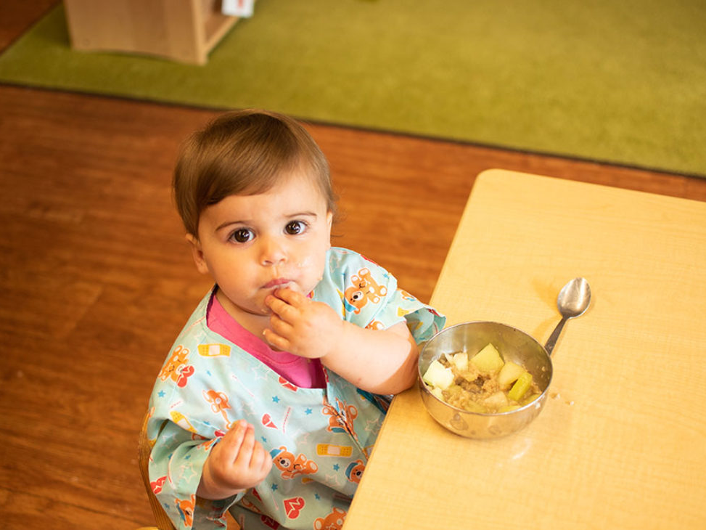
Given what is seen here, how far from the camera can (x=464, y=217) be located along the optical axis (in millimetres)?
1018

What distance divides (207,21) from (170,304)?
1500 millimetres

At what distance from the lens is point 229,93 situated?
2.77 meters

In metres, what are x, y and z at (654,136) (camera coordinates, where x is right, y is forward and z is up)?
(0.96, 2.52, 0.41)

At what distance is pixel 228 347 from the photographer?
35.7 inches

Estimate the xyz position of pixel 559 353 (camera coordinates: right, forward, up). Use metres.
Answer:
(0.22, 0.85, -0.10)

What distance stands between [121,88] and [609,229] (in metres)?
2.23

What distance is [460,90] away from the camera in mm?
2763

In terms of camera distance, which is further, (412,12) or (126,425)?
(412,12)

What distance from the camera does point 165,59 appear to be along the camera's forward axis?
2974 mm

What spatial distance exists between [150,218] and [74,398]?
65 cm

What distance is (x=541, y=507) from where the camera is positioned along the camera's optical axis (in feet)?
2.33

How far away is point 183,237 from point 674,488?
1.71 metres

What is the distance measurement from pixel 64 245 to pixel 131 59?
1.05m

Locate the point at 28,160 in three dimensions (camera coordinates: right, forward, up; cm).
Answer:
(-102, 251, 33)

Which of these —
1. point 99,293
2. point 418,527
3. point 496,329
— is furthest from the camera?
point 99,293

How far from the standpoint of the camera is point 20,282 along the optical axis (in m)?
2.10

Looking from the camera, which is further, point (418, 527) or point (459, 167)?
point (459, 167)

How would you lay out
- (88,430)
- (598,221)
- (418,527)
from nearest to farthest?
(418,527), (598,221), (88,430)

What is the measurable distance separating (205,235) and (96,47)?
95.7 inches

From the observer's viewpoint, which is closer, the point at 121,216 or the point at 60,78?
the point at 121,216

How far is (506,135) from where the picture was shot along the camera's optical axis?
2543mm

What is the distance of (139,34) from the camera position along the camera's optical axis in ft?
9.70
